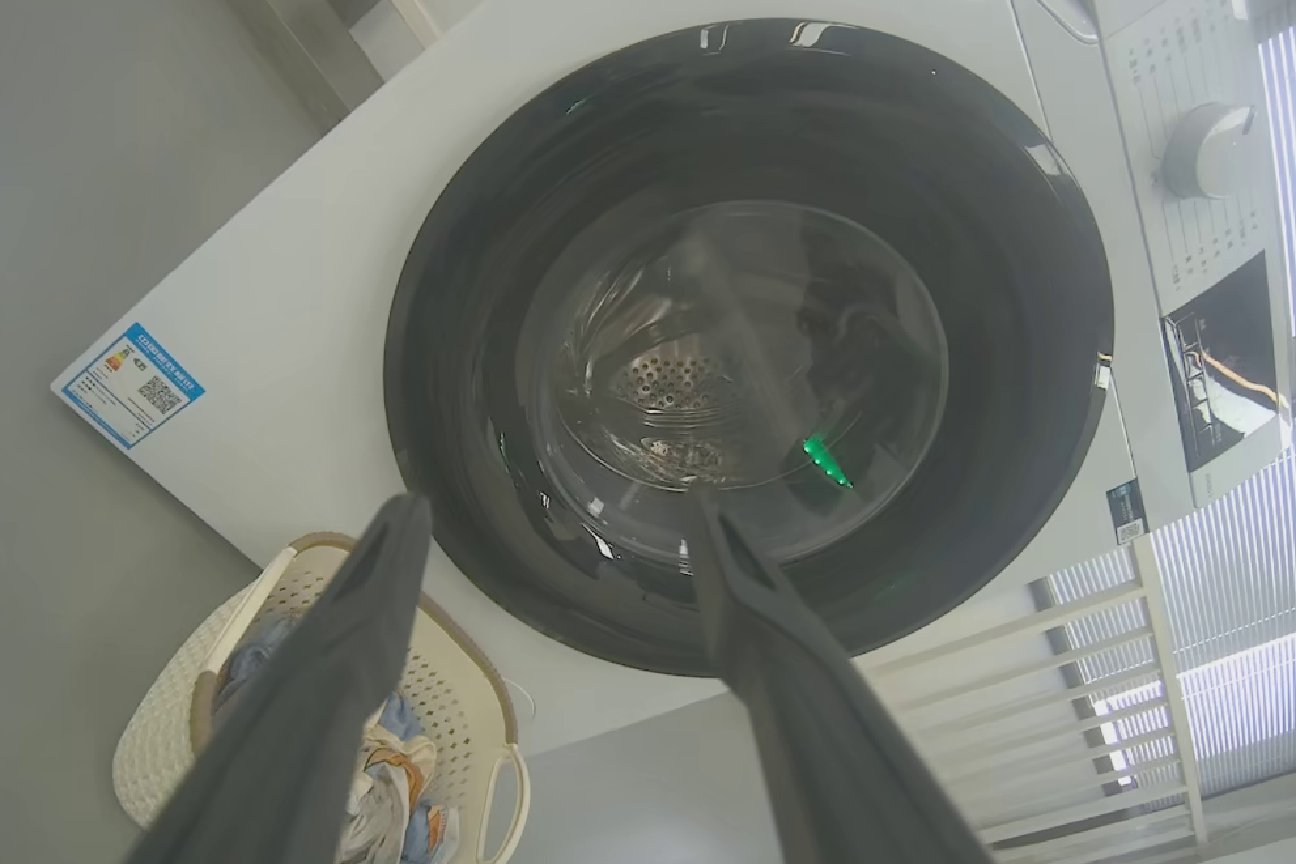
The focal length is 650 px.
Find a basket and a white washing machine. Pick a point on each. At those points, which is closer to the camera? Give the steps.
Basket: pixel (449, 685), depth ≈ 59.8 cm
White washing machine: pixel (710, 241), depth ≈ 41.9 cm
Depths: 41.9 < 59.8
Closer: white washing machine
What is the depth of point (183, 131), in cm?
80.6
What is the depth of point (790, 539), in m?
0.507
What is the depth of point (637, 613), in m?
0.517
